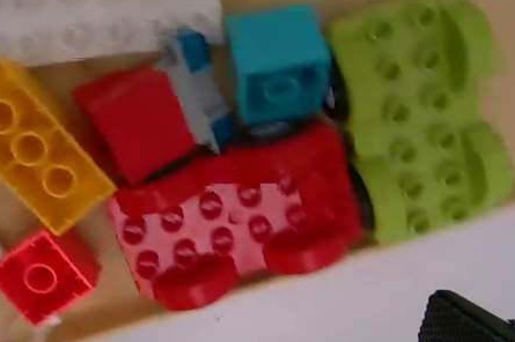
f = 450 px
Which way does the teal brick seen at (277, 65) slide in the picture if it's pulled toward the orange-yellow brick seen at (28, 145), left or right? left
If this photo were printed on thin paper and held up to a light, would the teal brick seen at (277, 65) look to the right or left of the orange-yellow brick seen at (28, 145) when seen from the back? left
